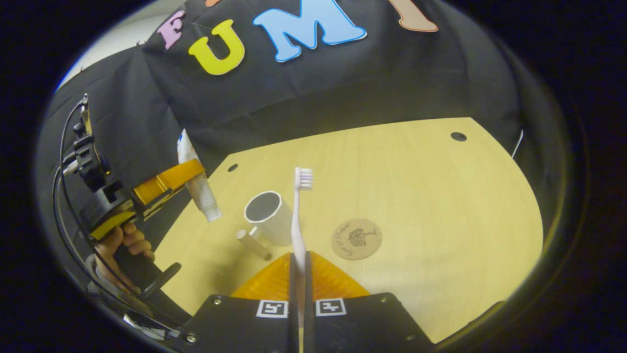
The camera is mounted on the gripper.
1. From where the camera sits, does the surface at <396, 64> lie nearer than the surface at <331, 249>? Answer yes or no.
no
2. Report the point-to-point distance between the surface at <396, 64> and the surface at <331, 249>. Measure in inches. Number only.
23.2
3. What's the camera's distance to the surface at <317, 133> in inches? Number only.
27.4
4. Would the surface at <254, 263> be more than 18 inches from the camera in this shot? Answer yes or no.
no
